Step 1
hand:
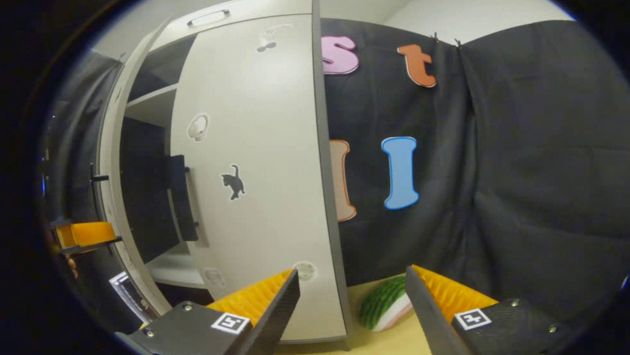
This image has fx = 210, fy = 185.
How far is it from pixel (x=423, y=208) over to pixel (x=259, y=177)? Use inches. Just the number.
24.4

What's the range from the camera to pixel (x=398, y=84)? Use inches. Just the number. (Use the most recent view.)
23.7

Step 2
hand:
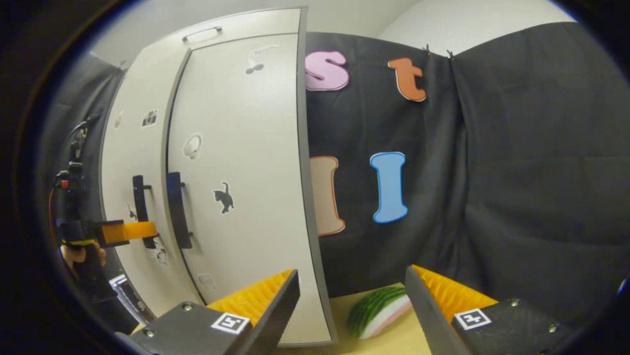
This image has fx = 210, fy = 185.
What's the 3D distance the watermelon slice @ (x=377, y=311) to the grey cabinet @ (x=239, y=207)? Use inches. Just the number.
21.1

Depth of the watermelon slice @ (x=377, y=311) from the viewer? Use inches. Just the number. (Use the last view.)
19.0

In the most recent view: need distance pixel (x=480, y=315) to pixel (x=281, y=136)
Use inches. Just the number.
13.0

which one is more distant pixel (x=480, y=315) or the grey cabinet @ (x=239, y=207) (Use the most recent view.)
grey cabinet @ (x=239, y=207)

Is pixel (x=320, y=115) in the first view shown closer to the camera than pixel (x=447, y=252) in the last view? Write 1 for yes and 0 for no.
1

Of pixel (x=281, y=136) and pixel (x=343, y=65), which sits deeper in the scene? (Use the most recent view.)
pixel (x=343, y=65)

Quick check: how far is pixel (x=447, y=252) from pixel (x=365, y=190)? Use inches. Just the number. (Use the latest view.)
20.7

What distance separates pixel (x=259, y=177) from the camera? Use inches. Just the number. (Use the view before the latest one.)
11.5

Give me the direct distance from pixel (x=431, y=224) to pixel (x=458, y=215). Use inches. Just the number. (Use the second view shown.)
5.6

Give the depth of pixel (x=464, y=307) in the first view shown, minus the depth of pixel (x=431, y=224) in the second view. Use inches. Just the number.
-24.8

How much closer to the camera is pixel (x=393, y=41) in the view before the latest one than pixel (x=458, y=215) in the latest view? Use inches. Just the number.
3.9

